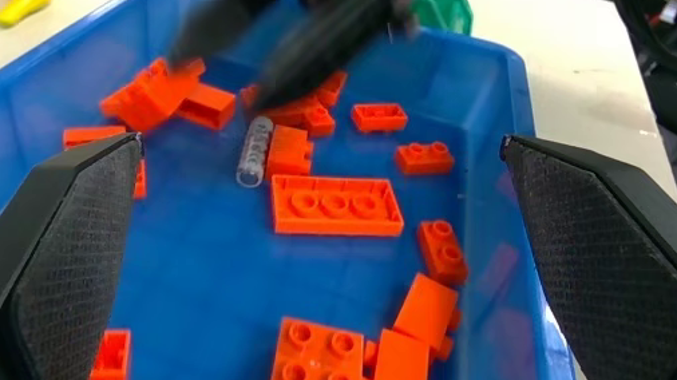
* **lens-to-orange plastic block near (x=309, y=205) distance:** 10 in
